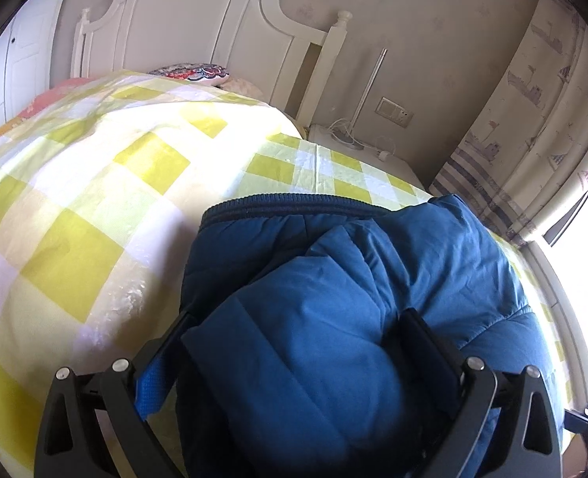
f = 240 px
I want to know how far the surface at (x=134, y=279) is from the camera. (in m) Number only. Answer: 0.132
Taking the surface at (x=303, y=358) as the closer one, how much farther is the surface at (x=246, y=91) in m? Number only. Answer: 0.771
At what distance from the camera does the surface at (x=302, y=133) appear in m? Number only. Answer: 0.916
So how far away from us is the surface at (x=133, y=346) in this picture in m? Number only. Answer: 0.112
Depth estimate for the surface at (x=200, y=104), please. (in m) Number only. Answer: 0.262
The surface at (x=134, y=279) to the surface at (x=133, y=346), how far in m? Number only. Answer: 0.044
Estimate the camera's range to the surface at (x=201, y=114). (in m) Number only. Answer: 0.257
